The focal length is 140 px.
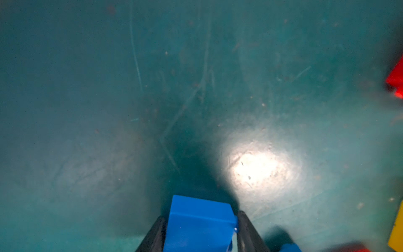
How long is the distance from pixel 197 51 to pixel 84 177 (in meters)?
0.10

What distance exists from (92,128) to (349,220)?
18.0cm

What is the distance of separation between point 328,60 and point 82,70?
125 mm

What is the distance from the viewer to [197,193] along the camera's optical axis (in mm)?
92

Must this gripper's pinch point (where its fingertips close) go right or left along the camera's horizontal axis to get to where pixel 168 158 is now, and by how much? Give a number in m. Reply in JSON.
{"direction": "left", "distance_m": 0.018}

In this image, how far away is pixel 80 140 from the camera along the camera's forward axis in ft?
0.27

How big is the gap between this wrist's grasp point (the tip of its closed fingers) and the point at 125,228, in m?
0.05

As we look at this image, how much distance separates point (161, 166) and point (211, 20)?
77mm

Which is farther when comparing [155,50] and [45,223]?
[45,223]

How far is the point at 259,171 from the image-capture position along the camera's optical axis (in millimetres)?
89

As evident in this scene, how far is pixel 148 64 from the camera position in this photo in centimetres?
7.1

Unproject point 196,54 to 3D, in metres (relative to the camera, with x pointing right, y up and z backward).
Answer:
(-0.002, 0.037, -0.071)

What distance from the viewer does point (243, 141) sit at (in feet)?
0.27

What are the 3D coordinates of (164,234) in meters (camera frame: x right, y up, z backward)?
(-0.021, -0.057, -0.086)

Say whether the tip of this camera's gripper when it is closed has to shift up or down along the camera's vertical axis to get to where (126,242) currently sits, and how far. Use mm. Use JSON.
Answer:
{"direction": "down", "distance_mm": 22}

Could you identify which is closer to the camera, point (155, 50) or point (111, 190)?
point (155, 50)

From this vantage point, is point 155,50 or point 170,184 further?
point 170,184

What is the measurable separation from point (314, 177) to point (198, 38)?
0.344ft

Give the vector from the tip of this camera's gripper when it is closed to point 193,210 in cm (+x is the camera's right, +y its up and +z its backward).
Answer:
(-0.2, 0.9, 1.1)

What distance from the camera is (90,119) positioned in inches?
3.07

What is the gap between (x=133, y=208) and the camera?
0.09 meters

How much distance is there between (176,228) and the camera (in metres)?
0.08

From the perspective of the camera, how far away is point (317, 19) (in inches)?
2.67

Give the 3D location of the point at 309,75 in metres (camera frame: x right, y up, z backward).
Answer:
(0.058, 0.029, -0.075)

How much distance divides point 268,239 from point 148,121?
0.12 m
